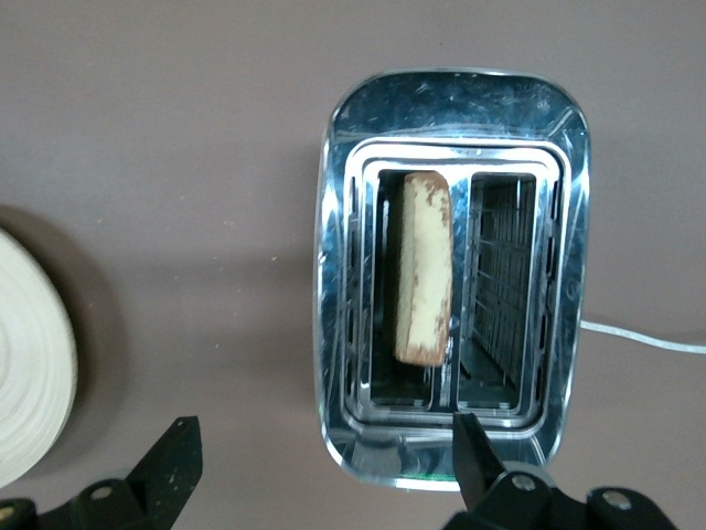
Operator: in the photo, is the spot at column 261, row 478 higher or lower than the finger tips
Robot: Lower.
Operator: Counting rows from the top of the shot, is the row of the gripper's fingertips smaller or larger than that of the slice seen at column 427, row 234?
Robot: Larger.
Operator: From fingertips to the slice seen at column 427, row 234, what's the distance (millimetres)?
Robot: Roughly 96mm.
